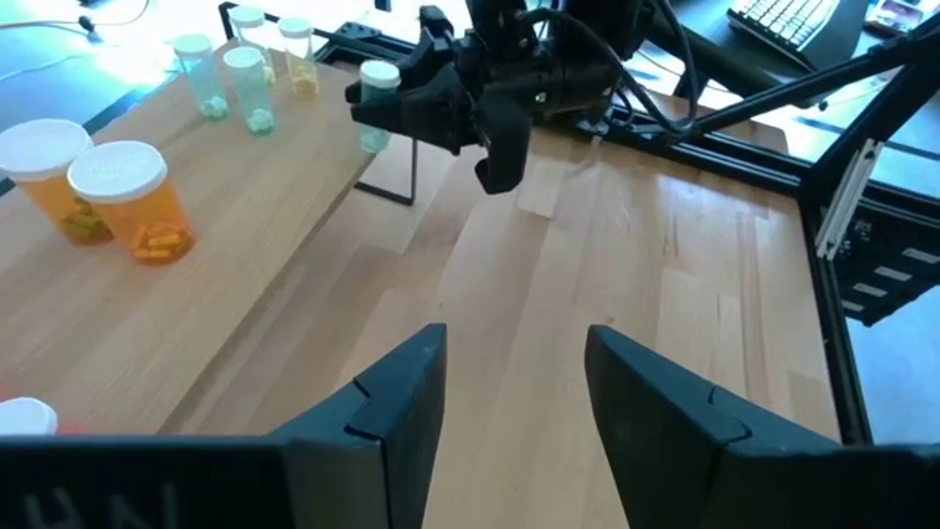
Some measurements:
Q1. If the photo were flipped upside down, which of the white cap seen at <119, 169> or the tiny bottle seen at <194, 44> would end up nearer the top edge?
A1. The white cap

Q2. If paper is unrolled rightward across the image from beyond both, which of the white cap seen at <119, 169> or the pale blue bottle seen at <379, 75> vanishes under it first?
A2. The white cap

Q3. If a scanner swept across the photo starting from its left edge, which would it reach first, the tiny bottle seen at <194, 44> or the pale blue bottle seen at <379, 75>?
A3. The tiny bottle

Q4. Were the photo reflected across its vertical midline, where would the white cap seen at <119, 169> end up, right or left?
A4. Right

